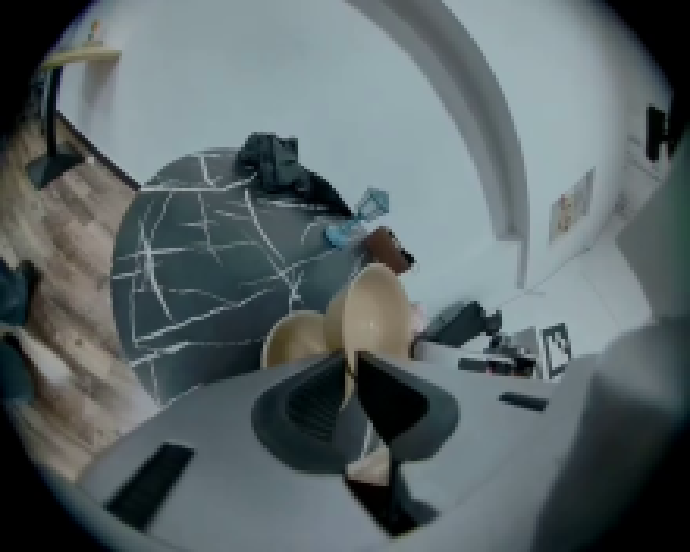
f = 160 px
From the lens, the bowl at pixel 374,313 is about 18cm away.
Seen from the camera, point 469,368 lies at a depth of 12cm.
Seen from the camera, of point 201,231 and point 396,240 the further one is point 396,240.
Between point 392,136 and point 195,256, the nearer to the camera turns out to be point 195,256.
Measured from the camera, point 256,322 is 18cm away.
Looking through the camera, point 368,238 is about 64cm away.
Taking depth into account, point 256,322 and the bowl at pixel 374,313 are 14cm apart.
